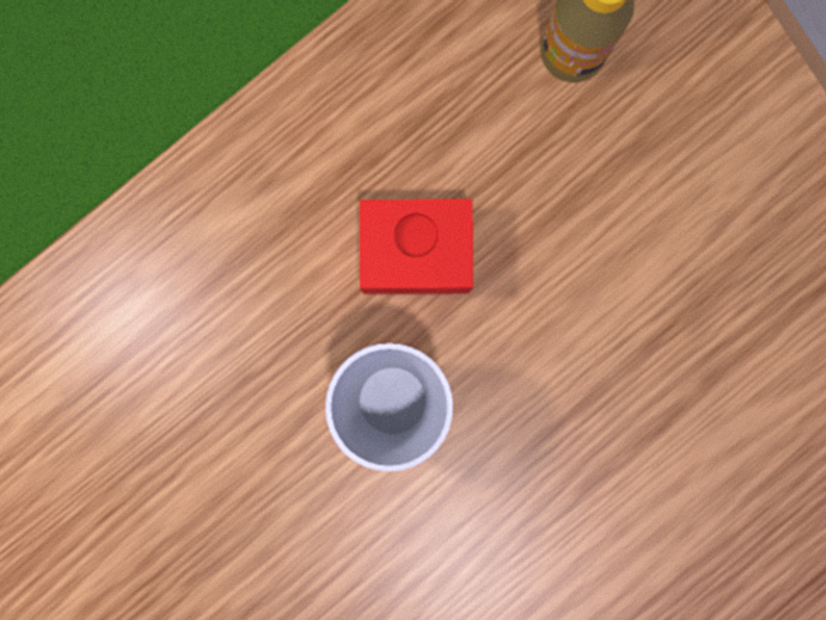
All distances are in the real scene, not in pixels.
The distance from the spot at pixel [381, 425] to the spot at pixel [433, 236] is 14 cm.
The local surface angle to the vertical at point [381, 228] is 90°.
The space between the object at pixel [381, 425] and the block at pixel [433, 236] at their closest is 5 cm.
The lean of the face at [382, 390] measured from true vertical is 90°.
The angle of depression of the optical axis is 86°.
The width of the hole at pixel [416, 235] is 3 cm.
